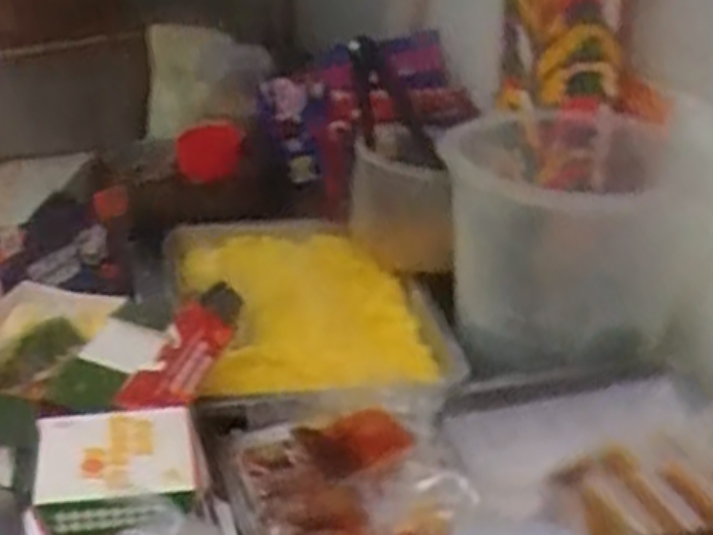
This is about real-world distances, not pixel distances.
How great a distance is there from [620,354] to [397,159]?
1.160 feet

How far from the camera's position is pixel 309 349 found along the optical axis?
1060mm

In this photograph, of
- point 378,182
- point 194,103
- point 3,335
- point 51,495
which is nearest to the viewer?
point 51,495

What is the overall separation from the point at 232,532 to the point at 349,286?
41.4 cm

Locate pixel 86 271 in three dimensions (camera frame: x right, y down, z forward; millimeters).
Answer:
(-301, 4, 1111)

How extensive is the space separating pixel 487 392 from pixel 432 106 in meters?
0.66

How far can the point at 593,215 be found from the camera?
1.08 m

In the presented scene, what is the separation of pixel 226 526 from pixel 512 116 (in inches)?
24.15

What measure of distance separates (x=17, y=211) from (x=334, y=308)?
0.58 meters

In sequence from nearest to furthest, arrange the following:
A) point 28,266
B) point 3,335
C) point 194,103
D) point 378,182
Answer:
point 3,335
point 28,266
point 378,182
point 194,103

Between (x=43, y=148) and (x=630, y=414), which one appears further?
(x=43, y=148)

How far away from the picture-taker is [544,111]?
1175 millimetres

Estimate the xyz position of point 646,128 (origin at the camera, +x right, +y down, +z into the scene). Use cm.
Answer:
(33.6, -16.1, 117.3)

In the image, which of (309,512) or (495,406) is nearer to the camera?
(309,512)

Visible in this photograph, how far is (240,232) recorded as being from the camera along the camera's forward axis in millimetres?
1362

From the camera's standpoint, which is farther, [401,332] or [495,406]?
[401,332]

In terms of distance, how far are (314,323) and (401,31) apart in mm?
704

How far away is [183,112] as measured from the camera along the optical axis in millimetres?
1702

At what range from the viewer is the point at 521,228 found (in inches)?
41.91

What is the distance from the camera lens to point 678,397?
1043 millimetres

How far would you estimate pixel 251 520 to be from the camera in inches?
30.77

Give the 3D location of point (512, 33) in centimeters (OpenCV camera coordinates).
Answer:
(17.2, -25.9, 111.3)

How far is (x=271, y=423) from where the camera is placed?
90.2 centimetres
